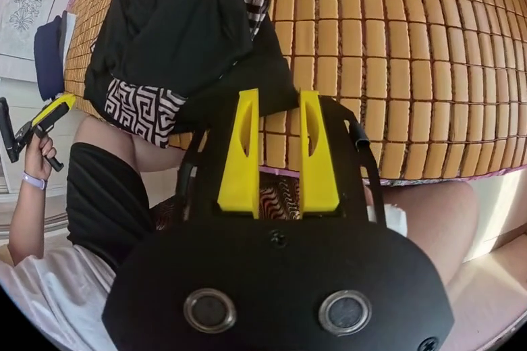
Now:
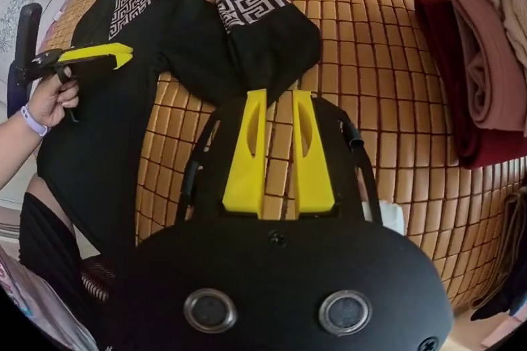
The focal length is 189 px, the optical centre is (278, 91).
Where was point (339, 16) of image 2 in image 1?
out of view
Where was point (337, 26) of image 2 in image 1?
out of view
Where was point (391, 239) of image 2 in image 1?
on the gripper
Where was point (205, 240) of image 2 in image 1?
on the gripper
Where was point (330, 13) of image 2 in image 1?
out of view
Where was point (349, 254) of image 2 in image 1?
on the gripper
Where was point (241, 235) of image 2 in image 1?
on the gripper
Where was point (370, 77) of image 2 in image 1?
out of view
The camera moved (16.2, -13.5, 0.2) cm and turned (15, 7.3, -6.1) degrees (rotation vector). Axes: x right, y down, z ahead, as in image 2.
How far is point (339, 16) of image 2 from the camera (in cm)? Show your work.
Same point in image 1: out of view, so can't triangulate
Depth by eye ~ 23.2 cm
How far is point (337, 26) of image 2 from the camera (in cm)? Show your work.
Same point in image 1: out of view, so can't triangulate
Depth by eye ~ 22.8 cm
